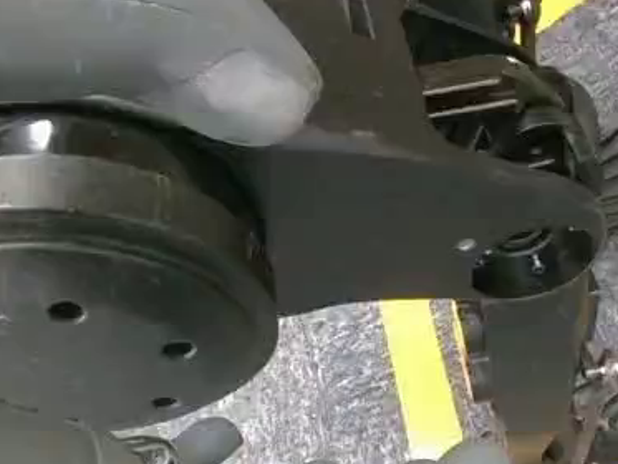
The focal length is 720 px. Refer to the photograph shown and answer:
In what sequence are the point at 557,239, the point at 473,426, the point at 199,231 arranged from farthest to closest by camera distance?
1. the point at 473,426
2. the point at 557,239
3. the point at 199,231

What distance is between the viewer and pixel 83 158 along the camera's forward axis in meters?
0.173

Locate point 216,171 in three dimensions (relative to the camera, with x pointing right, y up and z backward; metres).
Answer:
(-0.026, 0.017, -0.206)

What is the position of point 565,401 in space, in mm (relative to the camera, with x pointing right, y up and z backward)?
(154, -102, -423)

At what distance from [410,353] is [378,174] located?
607mm

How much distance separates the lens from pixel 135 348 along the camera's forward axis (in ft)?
0.632

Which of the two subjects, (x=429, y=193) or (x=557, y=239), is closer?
(x=429, y=193)

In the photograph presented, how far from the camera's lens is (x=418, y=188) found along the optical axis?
232 millimetres

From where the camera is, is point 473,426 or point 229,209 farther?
point 473,426

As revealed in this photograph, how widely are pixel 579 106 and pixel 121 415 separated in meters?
0.211

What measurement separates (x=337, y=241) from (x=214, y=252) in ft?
0.237

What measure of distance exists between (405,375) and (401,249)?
565 millimetres

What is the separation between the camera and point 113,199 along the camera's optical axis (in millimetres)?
170

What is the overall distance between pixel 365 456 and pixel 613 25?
1.759 ft

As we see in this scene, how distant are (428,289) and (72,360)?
14.5 centimetres

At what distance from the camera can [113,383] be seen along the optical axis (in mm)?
205

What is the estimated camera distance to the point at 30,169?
0.168 metres

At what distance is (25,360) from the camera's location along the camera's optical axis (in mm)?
190

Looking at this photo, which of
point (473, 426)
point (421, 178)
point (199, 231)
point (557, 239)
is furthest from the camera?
point (473, 426)

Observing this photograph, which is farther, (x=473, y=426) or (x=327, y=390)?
(x=327, y=390)

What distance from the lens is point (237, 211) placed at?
210mm

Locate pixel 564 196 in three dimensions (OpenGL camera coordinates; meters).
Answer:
(0.089, 0.012, -0.251)

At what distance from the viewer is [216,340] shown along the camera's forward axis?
0.199 meters
